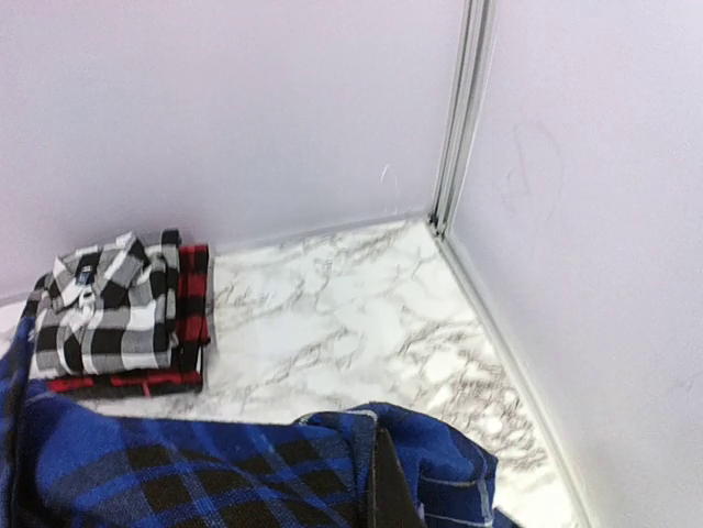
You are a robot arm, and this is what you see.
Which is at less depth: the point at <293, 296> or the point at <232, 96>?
point at <232, 96>
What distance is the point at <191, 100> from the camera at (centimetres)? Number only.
41.1
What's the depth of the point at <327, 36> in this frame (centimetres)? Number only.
39.8
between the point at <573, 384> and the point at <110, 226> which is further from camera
point at <110, 226>
